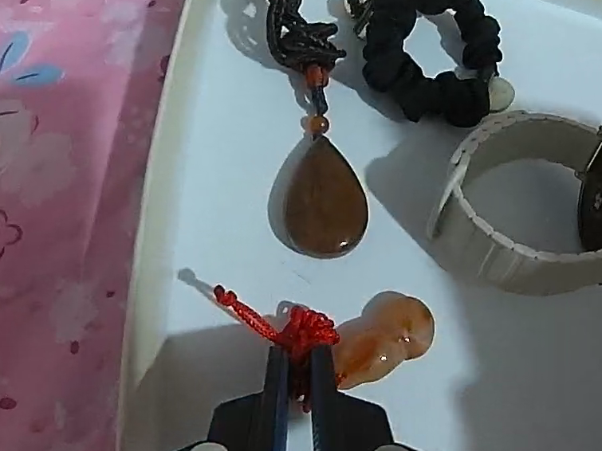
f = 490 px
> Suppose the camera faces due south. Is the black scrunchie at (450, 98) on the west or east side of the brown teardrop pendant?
west
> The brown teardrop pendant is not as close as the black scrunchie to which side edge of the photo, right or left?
right
